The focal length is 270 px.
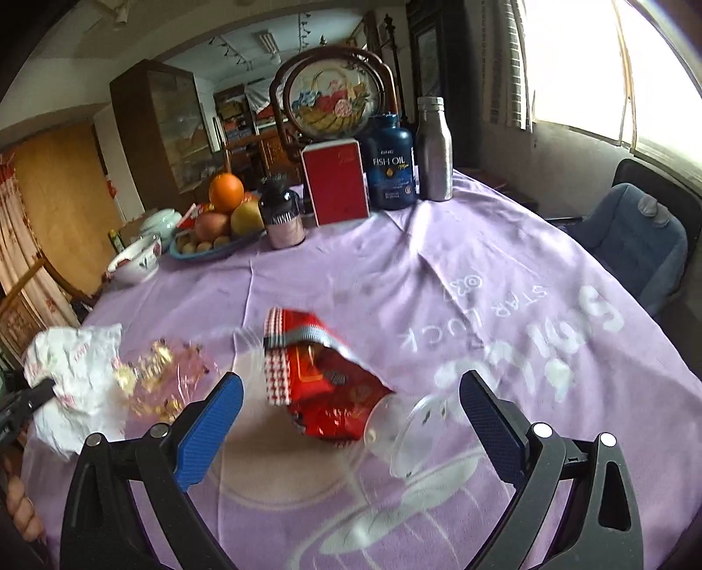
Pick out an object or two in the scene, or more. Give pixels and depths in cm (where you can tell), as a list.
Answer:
- red box [336,182]: 42.4 cm
- clear plastic cup [408,432]
- blue chair [636,241]
- blue fish oil bottle [392,162]: 42.2 cm
- red snack bag [325,386]: 13.7 cm
- steel bottle [433,149]: 44.2 cm

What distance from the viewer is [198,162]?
2.290 metres

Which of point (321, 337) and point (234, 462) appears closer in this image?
point (321, 337)

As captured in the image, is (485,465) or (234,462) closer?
(485,465)

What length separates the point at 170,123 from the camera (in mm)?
1621

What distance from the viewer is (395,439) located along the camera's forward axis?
13.2 centimetres

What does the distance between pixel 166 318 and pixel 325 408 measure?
30.5 cm

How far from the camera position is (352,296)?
0.299 meters

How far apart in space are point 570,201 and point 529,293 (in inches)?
42.41

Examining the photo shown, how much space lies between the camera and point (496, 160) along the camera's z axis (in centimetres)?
129.5

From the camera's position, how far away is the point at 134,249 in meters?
0.481

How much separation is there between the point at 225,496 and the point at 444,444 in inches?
6.55

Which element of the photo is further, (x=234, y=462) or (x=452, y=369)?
(x=452, y=369)

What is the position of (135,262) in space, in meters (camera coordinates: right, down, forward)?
(-0.430, -0.073, 0.407)

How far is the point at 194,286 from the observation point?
1.240 feet

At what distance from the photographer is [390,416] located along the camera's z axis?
0.473 ft

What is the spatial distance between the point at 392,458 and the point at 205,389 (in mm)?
184

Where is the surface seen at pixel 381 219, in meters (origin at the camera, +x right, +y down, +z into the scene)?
(0.052, -0.138, 0.454)
